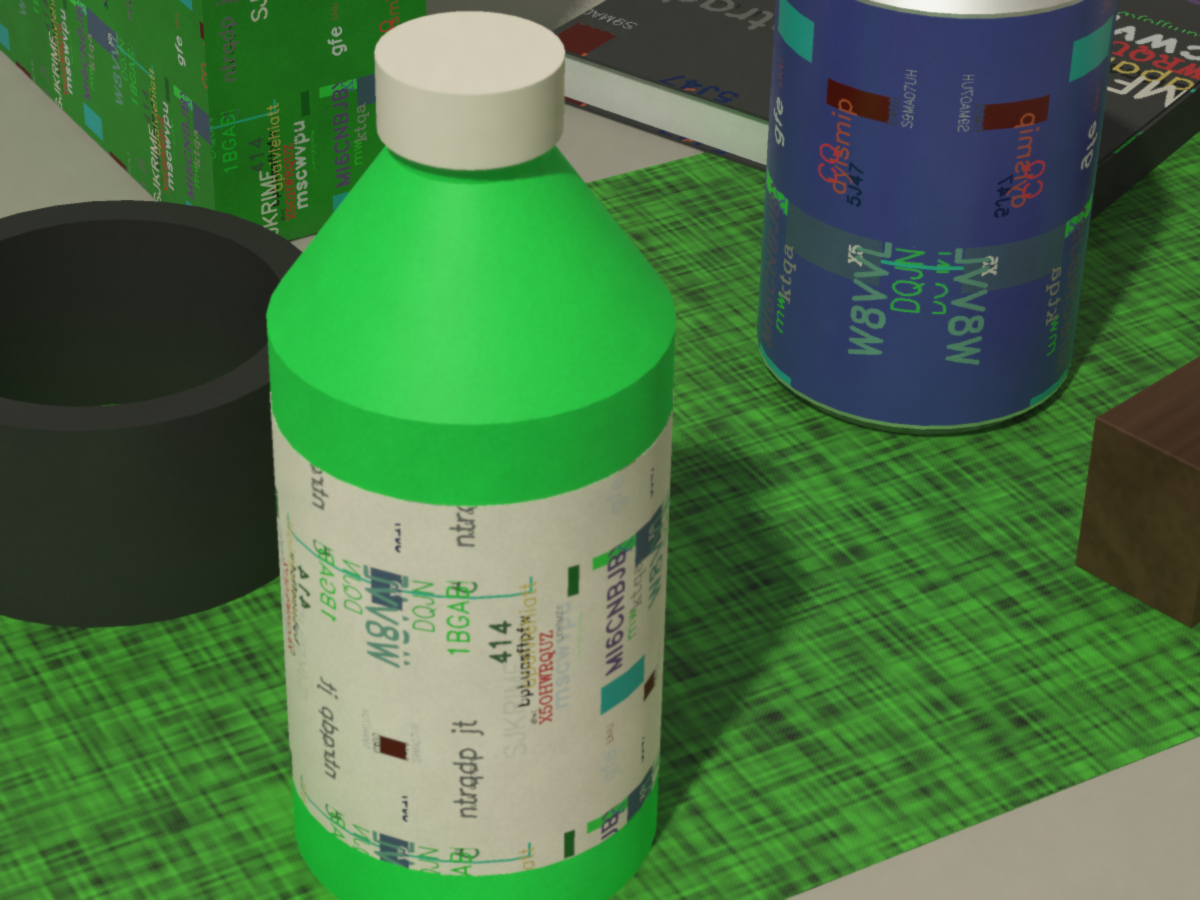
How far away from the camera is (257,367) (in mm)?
575

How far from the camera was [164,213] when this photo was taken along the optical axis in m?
0.627

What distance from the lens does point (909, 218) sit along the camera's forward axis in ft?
2.008

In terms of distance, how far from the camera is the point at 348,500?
462 millimetres

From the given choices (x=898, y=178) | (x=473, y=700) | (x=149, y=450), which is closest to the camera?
(x=473, y=700)

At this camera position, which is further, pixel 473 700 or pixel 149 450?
pixel 149 450

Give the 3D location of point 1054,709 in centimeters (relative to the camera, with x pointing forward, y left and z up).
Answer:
(56.5, -9.0, -5.1)

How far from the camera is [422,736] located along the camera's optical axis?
0.483 metres

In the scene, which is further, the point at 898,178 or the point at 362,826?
the point at 898,178

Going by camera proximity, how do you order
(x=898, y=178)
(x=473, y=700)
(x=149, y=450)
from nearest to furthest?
(x=473, y=700)
(x=149, y=450)
(x=898, y=178)

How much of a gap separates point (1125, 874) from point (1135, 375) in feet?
0.576

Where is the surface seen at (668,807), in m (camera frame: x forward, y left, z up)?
(0.538, -0.013, -0.068)

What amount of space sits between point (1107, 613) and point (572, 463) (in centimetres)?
17.7

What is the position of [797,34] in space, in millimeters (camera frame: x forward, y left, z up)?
(610, -42, 89)

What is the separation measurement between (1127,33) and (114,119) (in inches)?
10.94

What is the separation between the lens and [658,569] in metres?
0.490

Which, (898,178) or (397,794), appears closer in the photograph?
(397,794)

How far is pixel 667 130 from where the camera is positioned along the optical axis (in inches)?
30.17

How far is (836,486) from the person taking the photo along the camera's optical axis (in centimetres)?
62.8

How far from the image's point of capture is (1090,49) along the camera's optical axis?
603 mm

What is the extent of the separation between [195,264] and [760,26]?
222 mm

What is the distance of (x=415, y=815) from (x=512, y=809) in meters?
0.017

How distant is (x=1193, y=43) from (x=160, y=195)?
285 mm
